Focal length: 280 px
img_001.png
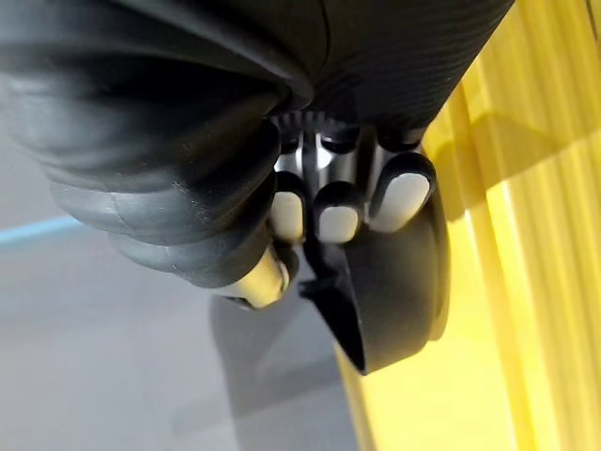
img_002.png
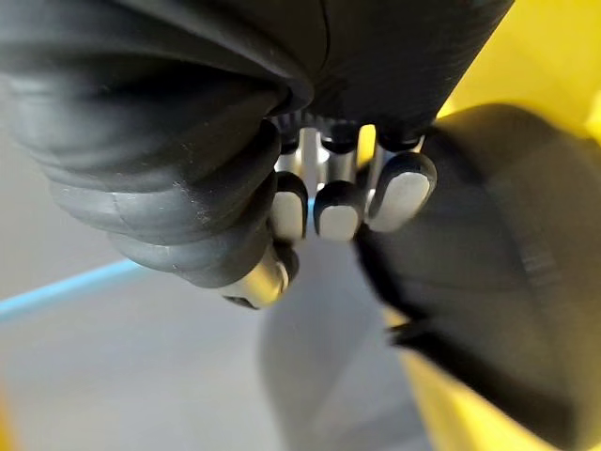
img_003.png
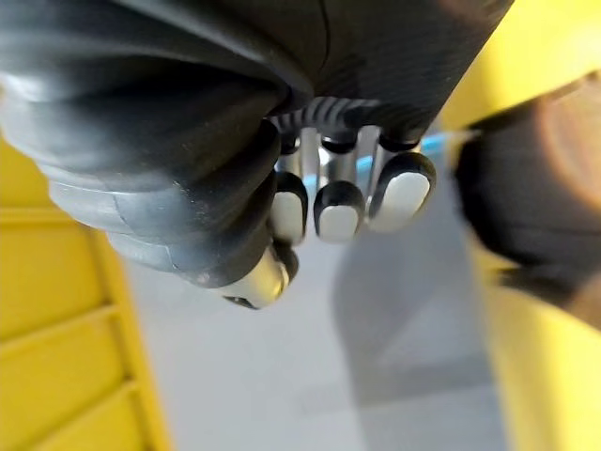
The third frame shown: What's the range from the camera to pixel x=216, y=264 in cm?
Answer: 6.6 centimetres
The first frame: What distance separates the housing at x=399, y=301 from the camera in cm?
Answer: 13.8 centimetres
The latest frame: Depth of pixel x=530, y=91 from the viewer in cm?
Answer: 19.5 centimetres
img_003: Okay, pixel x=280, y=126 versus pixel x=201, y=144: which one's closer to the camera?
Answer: Pixel x=201, y=144
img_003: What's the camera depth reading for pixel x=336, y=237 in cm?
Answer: 11.6 centimetres
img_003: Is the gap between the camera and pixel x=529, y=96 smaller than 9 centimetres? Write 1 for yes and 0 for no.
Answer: 0
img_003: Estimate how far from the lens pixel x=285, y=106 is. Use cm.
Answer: 6.3 centimetres
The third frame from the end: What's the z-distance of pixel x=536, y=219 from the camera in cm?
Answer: 12.3 centimetres
